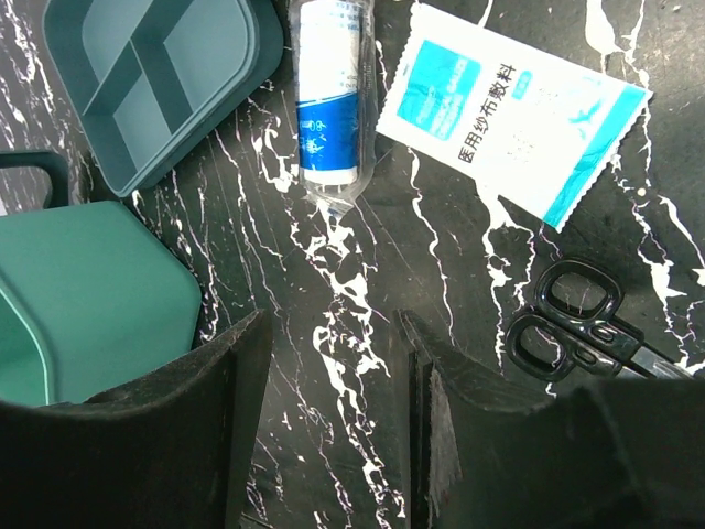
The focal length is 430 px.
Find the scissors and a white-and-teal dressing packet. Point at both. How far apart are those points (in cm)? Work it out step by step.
Scissors: at (600, 344), depth ≈ 18.4 cm
White-and-teal dressing packet: at (527, 121), depth ≈ 17.8 cm
Difference in the image plane ≈ 9.9 cm
Depth difference = 18.4 − 17.8 = 0.6 cm
Straight-line distance = √(difference in the image plane² + depth difference²) = √(9.9² + 0.6²) = 9.9 cm
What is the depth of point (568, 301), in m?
0.192
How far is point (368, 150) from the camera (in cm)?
22.9
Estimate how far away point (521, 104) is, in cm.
17.7
